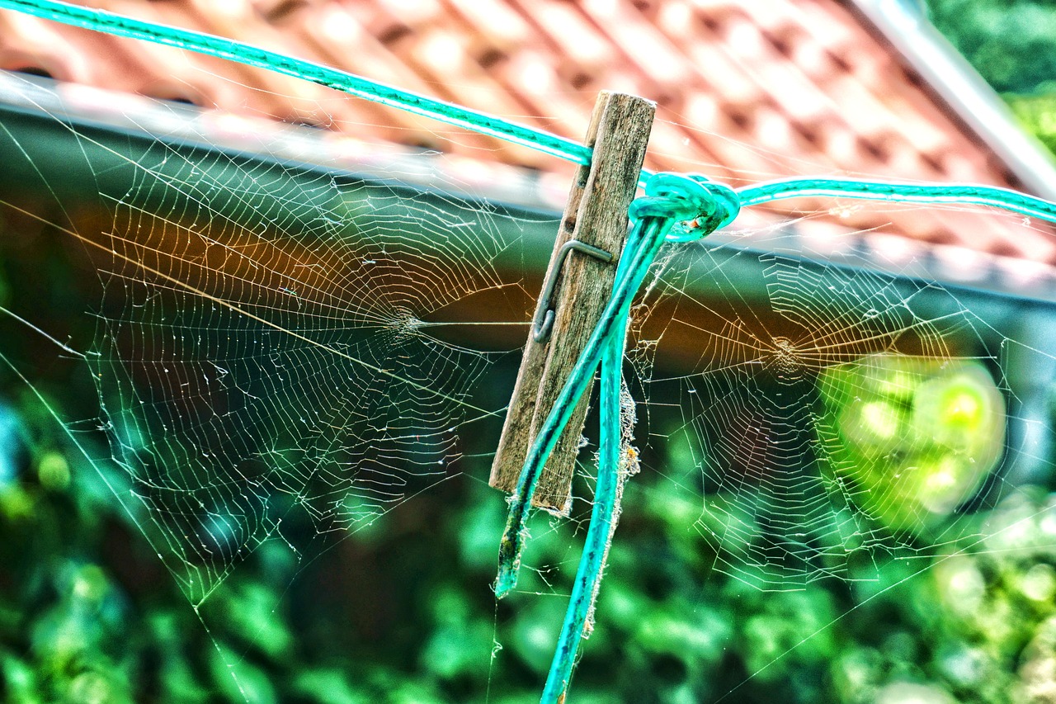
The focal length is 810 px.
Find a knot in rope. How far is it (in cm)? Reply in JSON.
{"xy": [687, 204], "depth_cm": 13.6}
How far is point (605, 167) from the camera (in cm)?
14.3
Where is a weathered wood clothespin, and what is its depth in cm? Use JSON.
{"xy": [574, 294], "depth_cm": 14.0}
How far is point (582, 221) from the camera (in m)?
0.14
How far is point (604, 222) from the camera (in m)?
0.14
